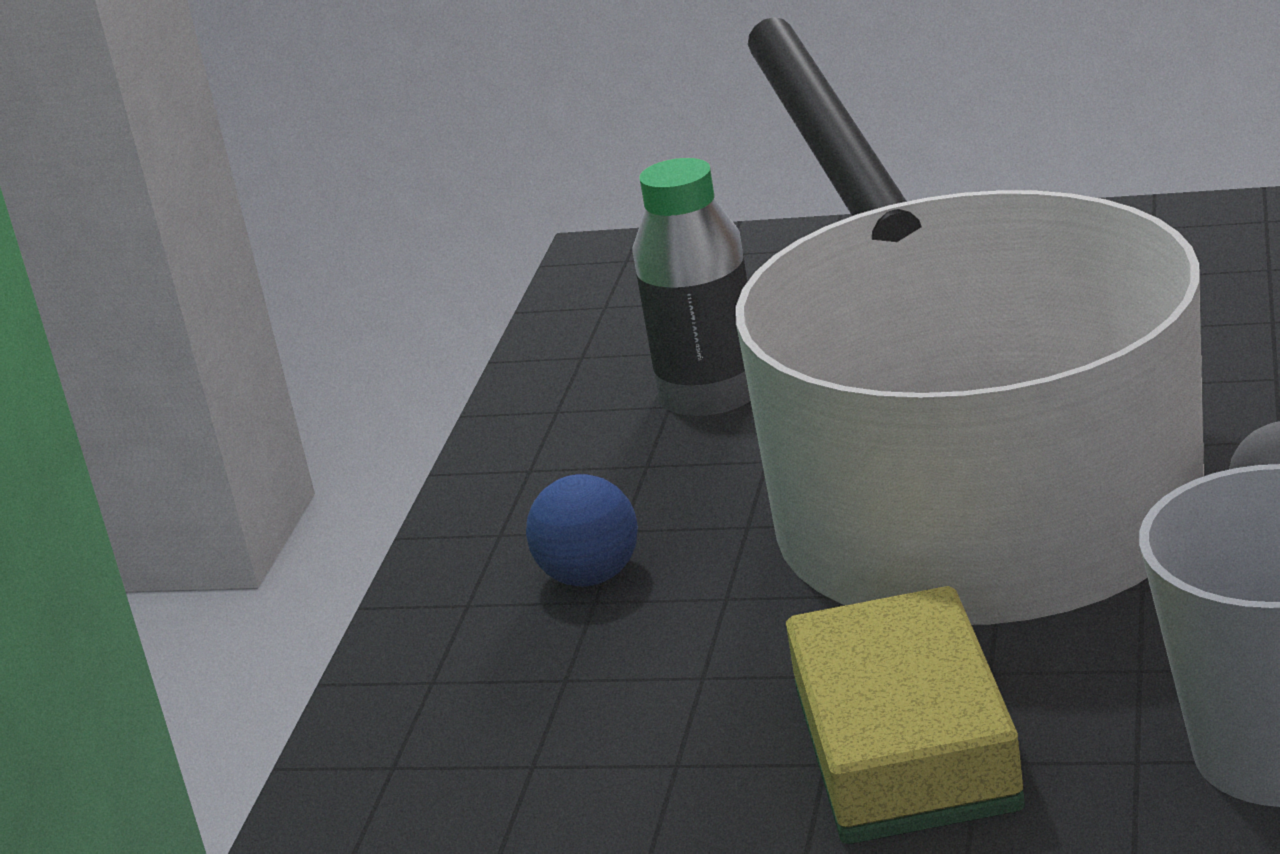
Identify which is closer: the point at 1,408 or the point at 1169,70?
the point at 1,408

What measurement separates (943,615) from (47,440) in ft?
2.233

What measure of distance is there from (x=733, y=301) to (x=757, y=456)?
69 millimetres

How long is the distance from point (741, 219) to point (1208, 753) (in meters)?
2.401

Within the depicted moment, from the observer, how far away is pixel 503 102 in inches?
143.77

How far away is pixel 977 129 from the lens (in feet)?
10.697

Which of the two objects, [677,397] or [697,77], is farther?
[697,77]

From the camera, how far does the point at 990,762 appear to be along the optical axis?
0.751 metres

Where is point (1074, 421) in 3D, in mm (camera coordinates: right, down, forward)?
(149, -2, 820)

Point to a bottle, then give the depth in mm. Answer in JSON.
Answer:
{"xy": [690, 289], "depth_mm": 1000}

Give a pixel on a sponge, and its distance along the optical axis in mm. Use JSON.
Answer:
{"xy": [904, 715], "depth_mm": 765}

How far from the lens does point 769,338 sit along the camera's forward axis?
93.0 centimetres

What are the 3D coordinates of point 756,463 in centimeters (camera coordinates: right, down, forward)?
(4.8, 1.5, 98.5)

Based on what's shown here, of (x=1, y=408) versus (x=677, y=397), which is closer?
(x=677, y=397)

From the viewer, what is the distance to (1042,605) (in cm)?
85.3

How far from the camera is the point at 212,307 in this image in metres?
2.399

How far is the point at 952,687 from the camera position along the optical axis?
2.539ft

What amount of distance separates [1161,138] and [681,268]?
226.1 cm

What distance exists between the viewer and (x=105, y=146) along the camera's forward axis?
2254 millimetres
